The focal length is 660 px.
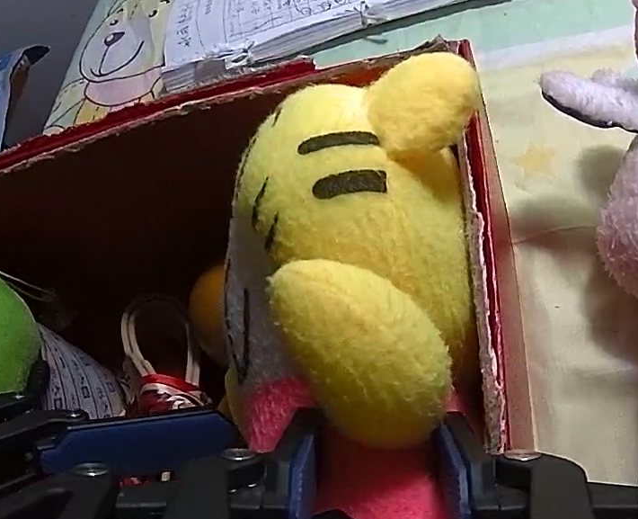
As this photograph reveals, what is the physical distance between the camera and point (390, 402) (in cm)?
12.9

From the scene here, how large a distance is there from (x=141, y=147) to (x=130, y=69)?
0.271 m

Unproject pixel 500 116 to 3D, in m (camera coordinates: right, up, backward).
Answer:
(0.095, 0.076, -0.341)

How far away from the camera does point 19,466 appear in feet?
0.580

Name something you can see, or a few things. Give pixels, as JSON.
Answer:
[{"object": "red cardboard box", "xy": [495, 253]}]

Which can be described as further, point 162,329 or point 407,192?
point 162,329

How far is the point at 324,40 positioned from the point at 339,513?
1.146 ft

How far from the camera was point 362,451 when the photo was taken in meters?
0.132

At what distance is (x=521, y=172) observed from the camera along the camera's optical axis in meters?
0.318

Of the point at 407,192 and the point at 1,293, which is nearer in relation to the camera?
the point at 407,192

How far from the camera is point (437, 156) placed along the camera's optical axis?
0.164 meters

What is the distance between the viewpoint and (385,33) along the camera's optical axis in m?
0.406

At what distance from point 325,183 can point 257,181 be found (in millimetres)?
21

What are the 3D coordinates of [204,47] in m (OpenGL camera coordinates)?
(-0.080, 0.144, -0.439)

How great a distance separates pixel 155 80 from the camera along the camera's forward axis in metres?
0.468

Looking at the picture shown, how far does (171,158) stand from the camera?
25.5 cm

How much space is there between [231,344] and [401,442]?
0.261 ft

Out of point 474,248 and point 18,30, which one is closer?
point 474,248
